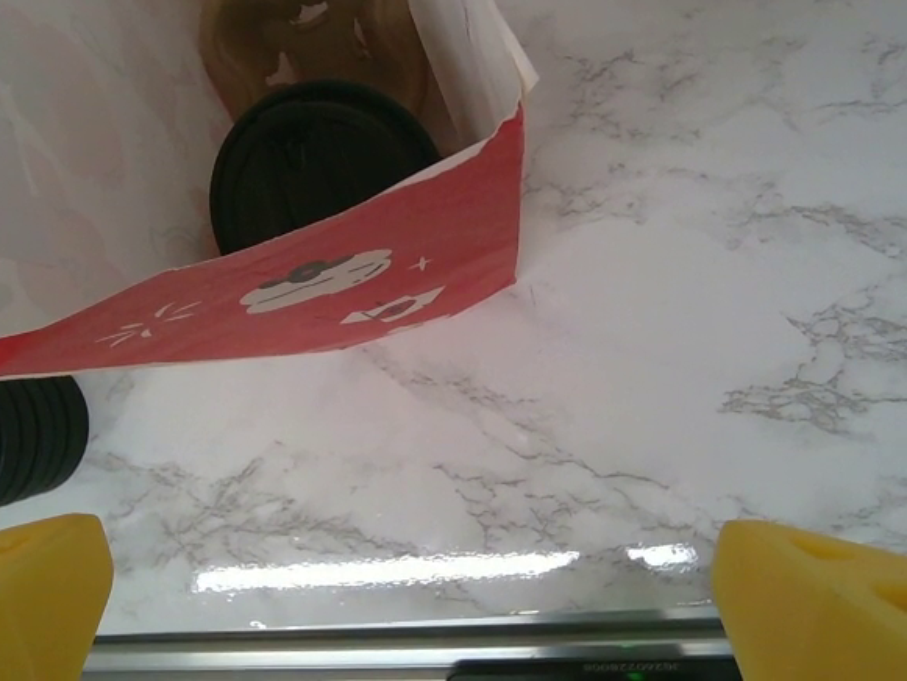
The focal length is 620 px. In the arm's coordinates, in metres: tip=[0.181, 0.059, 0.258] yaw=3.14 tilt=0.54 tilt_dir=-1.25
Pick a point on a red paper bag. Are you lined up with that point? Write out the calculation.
Red paper bag: at (377, 283)
Where the gripper would land: (499, 414)
Error right in the picture ≈ -0.025 m
Error up in the picture ≈ 0.051 m
Picture right, in the arm's axes = (cos(yaw), sin(yaw)) = (cos(3.14), sin(3.14)) = (-1.000, 0.002)
Picture up, in the arm's axes = (-sin(yaw), cos(yaw)) = (-0.002, -1.000)
Move = error right × picture right + error up × picture up = -0.025 × (-1.000, 0.002) + 0.051 × (-0.002, -1.000) = (0.025, -0.051) m
Goal = tip + move = (0.181, 0.059) + (0.025, -0.051) = (0.206, 0.008) m
Distance to move = √(0.025² + (-0.051)²) = 0.057 m
Lined up (within 0.02 m)? 0.057 ≥ 0.02, so no
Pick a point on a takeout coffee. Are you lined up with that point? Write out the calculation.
Takeout coffee: at (317, 163)
Where the gripper would land: (499, 414)
Error right in the picture ≈ -0.053 m
Error up in the picture ≈ 0.098 m
Picture right, in the arm's axes = (cos(yaw), sin(yaw)) = (cos(3.14), sin(3.14)) = (-1.000, 0.002)
Picture up, in the arm's axes = (-sin(yaw), cos(yaw)) = (-0.002, -1.000)
Move = error right × picture right + error up × picture up = -0.053 × (-1.000, 0.002) + 0.098 × (-0.002, -1.000) = (0.053, -0.098) m
Goal = tip + move = (0.181, 0.059) + (0.053, -0.098) = (0.234, -0.039) m
Distance to move = √(0.053² + (-0.098)²) = 0.111 m
Lined up (within 0.02 m)? 0.111 ≥ 0.02, so no
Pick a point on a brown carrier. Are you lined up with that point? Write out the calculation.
Brown carrier: at (311, 17)
Where the gripper would land: (499, 414)
Error right in the picture ≈ -0.096 m
Error up in the picture ≈ 0.216 m
Picture right, in the arm's axes = (cos(yaw), sin(yaw)) = (cos(3.14), sin(3.14)) = (-1.000, 0.002)
Picture up, in the arm's axes = (-sin(yaw), cos(yaw)) = (-0.002, -1.000)
Move = error right × picture right + error up × picture up = -0.096 × (-1.000, 0.002) + 0.216 × (-0.002, -1.000) = (0.096, -0.216) m
Goal = tip + move = (0.181, 0.059) + (0.096, -0.216) = (0.277, -0.157) m
Distance to move = √(0.096² + (-0.216)²) = 0.236 m
Lined up (within 0.02 m)? 0.236 ≥ 0.02, so no
